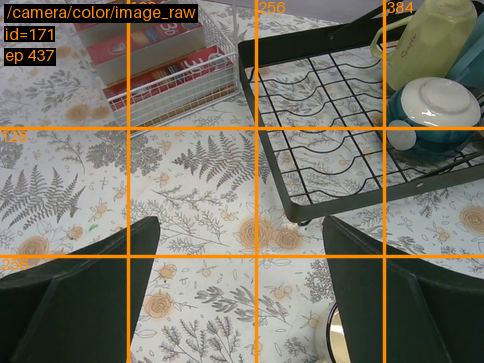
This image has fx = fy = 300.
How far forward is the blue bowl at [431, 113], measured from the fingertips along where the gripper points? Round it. 21 cm
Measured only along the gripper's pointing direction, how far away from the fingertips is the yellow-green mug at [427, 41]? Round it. 30 cm
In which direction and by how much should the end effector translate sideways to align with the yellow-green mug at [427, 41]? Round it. right 24 cm
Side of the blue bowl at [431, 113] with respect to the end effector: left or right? right
